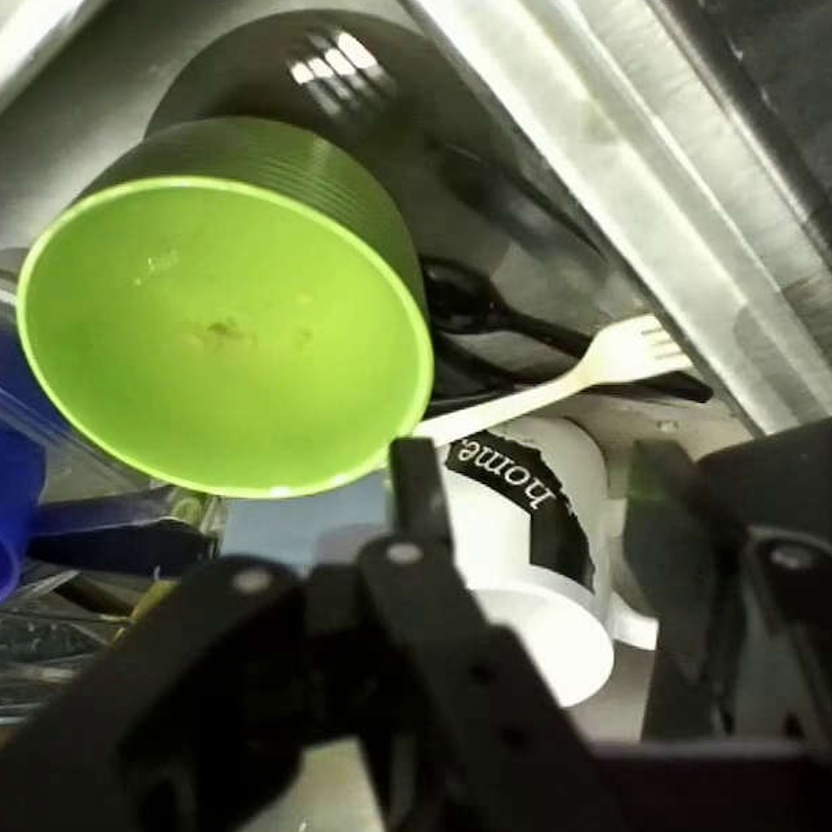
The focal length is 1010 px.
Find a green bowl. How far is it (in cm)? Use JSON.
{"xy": [227, 338], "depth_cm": 39.7}
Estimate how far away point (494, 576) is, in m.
0.390
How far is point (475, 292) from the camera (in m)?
0.424
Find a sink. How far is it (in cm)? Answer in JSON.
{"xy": [634, 139], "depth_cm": 23.1}
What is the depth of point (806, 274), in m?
0.247
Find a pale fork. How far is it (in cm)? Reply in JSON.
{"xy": [585, 371], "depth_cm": 42.6}
